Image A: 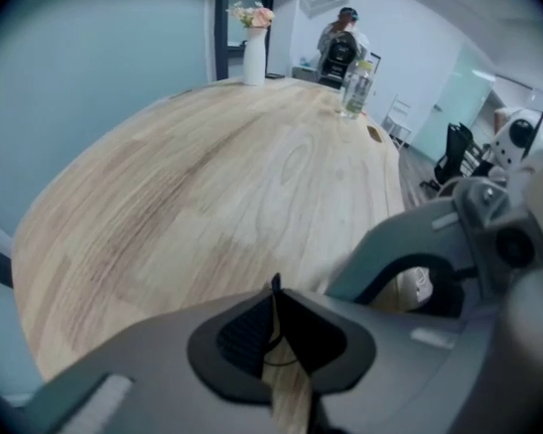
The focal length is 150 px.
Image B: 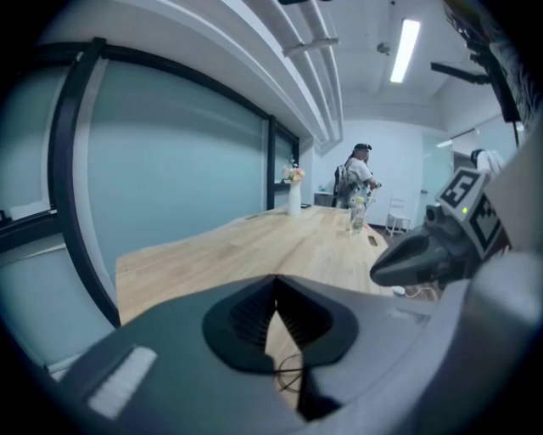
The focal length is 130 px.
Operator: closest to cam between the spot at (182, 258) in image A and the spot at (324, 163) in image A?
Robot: the spot at (182, 258) in image A
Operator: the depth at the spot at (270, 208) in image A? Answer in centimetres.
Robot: 16.2 cm
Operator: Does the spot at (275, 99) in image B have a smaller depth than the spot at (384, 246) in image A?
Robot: no
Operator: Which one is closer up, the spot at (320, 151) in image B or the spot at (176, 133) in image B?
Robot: the spot at (176, 133) in image B
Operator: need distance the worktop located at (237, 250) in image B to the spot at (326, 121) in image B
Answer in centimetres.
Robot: 249.0 cm
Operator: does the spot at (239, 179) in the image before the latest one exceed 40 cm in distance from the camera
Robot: no
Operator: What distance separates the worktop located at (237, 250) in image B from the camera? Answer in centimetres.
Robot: 40.9 cm
